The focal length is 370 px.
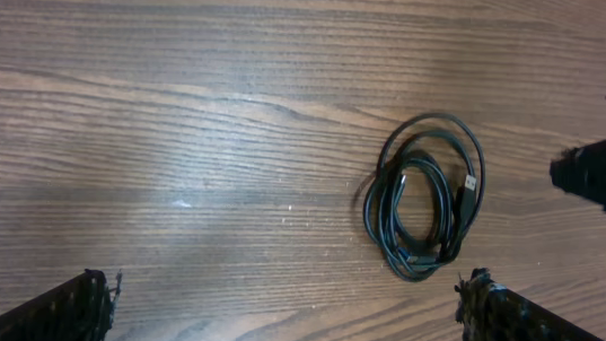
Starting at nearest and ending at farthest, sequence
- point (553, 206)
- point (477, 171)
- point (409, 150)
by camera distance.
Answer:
point (409, 150) → point (477, 171) → point (553, 206)

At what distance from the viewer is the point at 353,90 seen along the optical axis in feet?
1.006

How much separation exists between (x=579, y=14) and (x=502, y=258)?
30.0 centimetres

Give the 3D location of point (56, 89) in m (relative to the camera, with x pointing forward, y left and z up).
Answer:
(0.223, 0.155, 0.051)

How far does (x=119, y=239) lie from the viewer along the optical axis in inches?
9.27

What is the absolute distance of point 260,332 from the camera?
272 millimetres

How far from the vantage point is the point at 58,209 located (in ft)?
0.729

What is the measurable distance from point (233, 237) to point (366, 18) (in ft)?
0.698

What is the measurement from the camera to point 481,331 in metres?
0.091

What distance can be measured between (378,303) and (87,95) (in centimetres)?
27.0

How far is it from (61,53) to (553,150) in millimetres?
464

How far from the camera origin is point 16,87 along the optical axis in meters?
0.214

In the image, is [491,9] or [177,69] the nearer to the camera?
[177,69]

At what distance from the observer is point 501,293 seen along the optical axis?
8.4cm

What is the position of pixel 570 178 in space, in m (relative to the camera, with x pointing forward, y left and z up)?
(0.198, -0.142, -0.004)

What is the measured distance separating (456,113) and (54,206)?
33.4 cm

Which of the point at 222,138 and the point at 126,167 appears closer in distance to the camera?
the point at 126,167

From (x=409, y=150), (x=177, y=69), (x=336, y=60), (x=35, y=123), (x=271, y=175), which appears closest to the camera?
(x=35, y=123)

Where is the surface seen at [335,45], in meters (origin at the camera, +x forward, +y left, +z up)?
(0.301, -0.027, 0.103)

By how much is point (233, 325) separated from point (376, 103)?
8.26 inches

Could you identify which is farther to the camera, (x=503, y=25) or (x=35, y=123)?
(x=503, y=25)

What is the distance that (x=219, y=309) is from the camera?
0.854ft

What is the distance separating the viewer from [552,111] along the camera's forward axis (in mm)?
404
